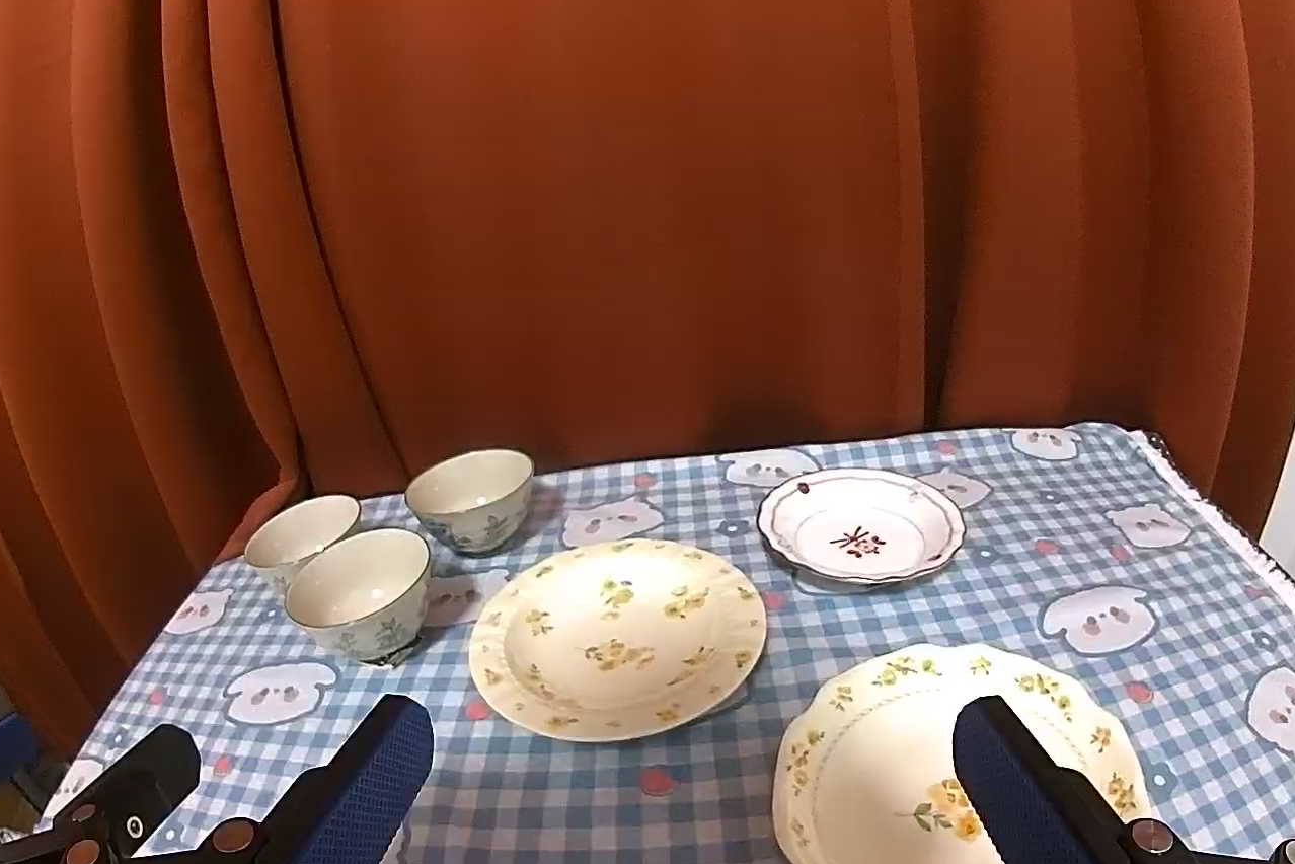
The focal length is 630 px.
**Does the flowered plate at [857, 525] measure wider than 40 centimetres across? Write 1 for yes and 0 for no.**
0

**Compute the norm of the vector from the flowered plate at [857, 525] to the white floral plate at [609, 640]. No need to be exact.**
25 centimetres

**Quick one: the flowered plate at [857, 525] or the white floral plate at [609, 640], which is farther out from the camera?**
the flowered plate

